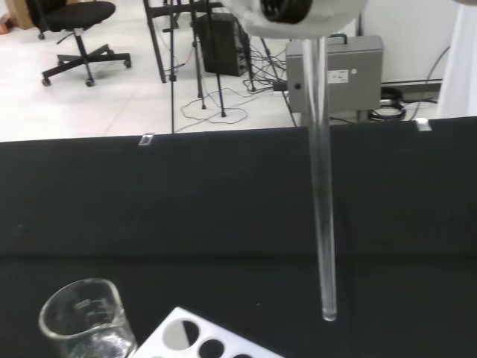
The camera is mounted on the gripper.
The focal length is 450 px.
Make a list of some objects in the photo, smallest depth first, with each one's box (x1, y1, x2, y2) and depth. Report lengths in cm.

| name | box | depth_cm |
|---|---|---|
| glass beaker | [39, 278, 137, 358] | 44.8 |
| gray metal box | [286, 36, 383, 113] | 213.7 |
| black office chair | [27, 0, 132, 87] | 311.2 |

